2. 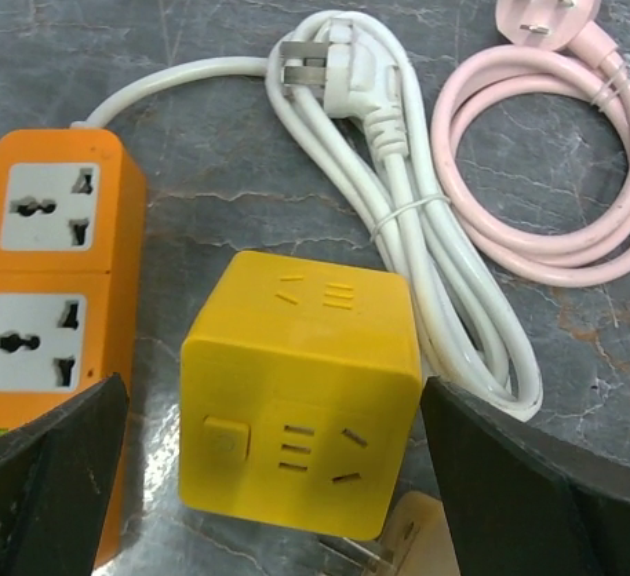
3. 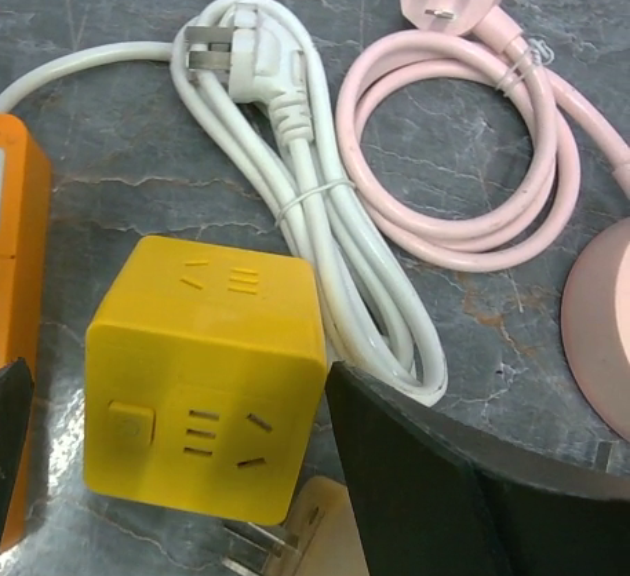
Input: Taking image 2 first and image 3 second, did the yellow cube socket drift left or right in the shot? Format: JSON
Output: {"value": "left"}
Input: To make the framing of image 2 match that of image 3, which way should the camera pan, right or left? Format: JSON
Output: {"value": "right"}
